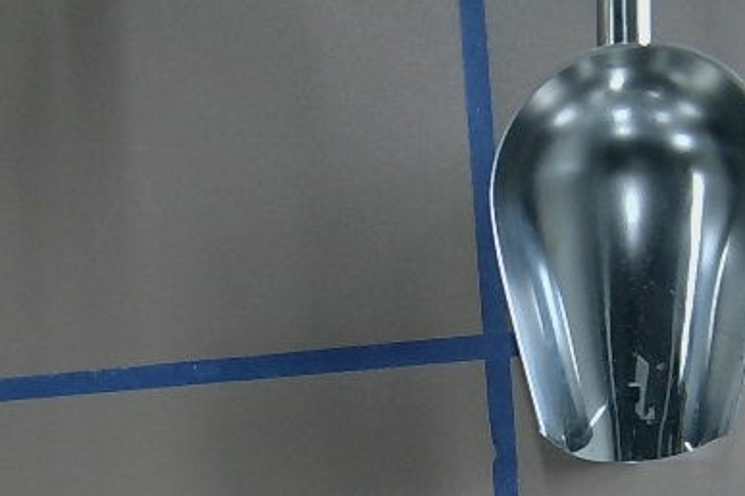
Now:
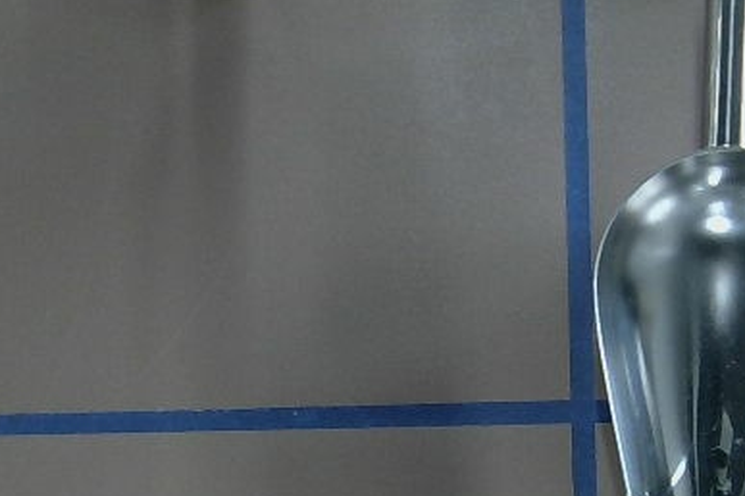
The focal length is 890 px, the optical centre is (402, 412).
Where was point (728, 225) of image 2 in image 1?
[633, 133]
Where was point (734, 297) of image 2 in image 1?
[645, 211]
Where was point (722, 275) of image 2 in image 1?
[630, 188]
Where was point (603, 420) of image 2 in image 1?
[516, 353]
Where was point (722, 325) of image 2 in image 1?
[634, 243]
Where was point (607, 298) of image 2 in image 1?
[509, 221]
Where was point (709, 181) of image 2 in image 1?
[610, 86]
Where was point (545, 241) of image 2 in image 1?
[447, 165]
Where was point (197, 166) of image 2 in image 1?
[75, 108]
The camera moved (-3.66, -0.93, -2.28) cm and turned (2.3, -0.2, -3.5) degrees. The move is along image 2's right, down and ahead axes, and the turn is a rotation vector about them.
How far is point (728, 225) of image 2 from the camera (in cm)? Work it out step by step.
Match in image 1: (633, 133)
Lens distortion: small
Without the rotation = (633, 133) rotated by (-2.3, 0.2, 3.5) degrees = (649, 186)
Parallax in x = 649 − 728 = -79 px
Pixels from centre = 649 − 402 = 247 px
Depth = (focal length × move right − pixels from centre × move ahead) / parallax = (890 × (-3.66) − 247 × (-2.28)) / (-79) = (-3257.4 − (-563.16)) / (-79) = -2694.24 / (-79) = 34.1 cm
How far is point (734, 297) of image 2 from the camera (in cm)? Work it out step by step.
Match in image 1: (645, 211)
Lens distortion: small
Without the rotation = (645, 211) rotated by (-2.3, 0.2, 3.5) degrees = (657, 263)
Parallax in x = 657 − 734 = -77 px
Pixels from centre = 657 − 402 = 255 px
Depth = (focal length × move right − pixels from centre × move ahead) / parallax = (890 × (-3.66) − 255 × (-2.28)) / (-77) = (-3257.4 − (-581.4)) / (-77) = -2676 / (-77) = 34.8 cm
